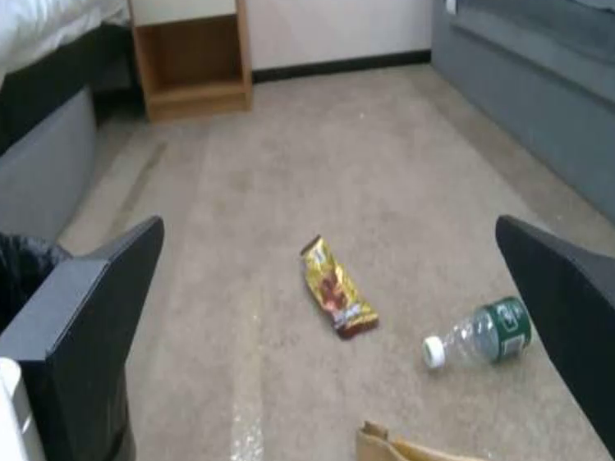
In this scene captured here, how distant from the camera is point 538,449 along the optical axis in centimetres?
49.3

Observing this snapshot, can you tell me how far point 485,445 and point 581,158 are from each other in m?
0.61

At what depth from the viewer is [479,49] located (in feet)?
4.22

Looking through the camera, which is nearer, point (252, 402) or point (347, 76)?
point (252, 402)

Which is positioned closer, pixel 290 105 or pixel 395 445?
pixel 395 445

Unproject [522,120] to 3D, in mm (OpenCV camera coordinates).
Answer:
(577, -223, 1090)

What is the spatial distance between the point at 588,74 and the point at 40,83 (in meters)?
1.21

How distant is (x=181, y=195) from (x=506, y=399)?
822 millimetres

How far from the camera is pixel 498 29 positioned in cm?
113.3

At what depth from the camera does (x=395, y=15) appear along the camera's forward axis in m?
1.77

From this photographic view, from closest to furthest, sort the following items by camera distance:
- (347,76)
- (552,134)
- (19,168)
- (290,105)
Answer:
(19,168), (552,134), (290,105), (347,76)

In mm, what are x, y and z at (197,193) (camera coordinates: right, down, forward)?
(-293, -73, 1056)

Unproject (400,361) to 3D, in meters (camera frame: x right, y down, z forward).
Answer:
(0.137, 0.146, 0.605)

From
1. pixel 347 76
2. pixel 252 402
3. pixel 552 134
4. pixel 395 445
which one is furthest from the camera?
pixel 347 76

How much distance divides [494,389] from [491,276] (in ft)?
0.70

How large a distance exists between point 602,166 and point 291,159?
733 mm

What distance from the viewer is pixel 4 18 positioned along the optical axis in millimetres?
730

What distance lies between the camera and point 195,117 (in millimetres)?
1527

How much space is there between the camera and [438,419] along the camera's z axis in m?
0.53

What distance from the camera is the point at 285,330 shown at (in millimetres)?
670

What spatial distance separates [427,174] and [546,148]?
28.5cm

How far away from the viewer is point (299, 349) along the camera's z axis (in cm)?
63.4

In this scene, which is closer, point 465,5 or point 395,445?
point 395,445
